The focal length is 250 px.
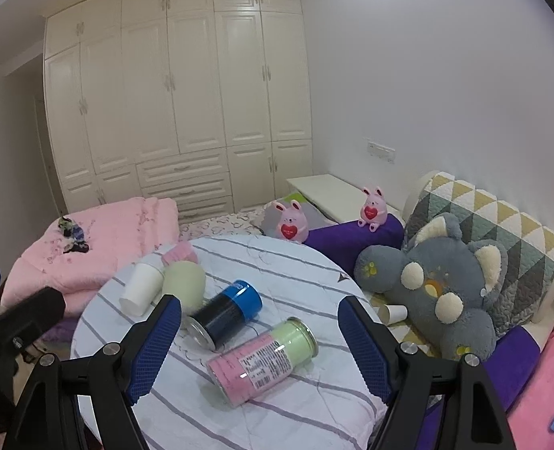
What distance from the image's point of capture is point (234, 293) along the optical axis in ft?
1.181

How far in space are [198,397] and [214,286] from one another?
0.237 m

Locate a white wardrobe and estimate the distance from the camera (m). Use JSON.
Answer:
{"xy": [174, 93], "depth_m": 1.650}

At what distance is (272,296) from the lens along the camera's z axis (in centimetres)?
43.4

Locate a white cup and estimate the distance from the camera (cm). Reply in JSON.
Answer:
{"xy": [141, 288], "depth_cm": 38.5}

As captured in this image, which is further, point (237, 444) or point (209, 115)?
point (209, 115)

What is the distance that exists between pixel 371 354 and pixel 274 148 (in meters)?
2.169

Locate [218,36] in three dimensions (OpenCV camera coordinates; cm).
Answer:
(-43.6, -155.2, 155.1)

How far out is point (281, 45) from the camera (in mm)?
1736

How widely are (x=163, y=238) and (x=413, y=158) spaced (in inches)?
53.38

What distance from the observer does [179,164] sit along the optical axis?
1909mm

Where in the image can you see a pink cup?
(181, 256)

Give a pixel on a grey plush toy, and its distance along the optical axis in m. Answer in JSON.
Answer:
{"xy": [439, 288], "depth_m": 0.624}

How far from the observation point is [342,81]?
4.958 ft

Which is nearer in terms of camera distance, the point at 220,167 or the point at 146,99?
the point at 146,99

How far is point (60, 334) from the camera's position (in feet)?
2.392

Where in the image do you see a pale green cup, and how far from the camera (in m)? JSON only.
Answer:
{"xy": [183, 282], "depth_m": 0.382}

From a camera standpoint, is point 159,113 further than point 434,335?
Yes

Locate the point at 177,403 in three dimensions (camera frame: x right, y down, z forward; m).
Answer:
(-0.124, 0.231, 0.239)

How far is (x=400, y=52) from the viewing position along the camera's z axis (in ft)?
3.100

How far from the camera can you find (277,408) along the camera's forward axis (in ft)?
0.785

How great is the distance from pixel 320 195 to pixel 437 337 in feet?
3.722
